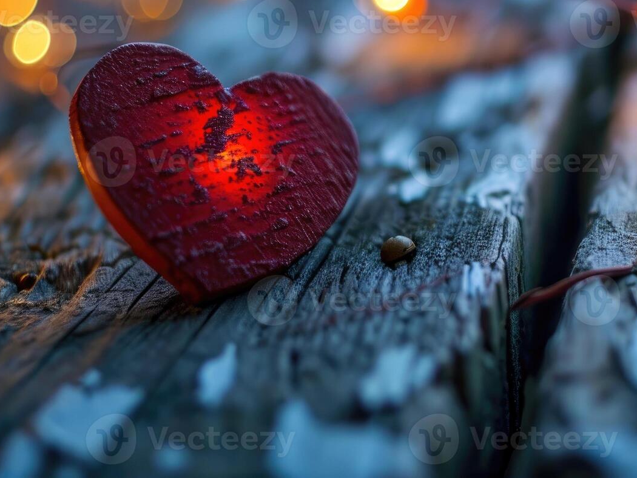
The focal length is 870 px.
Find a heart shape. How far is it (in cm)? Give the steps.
Location: (210, 166)
Edge pixels: (70, 111), (337, 215)
Size in pixels = √((337 − 70)² + (215 − 111)²) = 287 px
Physical size ≈ 5.3 cm
Distance = focal length × physical size / size in pixels = 870 × 5.3 / 287 = 16.1 cm
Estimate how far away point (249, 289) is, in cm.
16.3
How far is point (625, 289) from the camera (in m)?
0.155
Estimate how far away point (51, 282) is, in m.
0.175
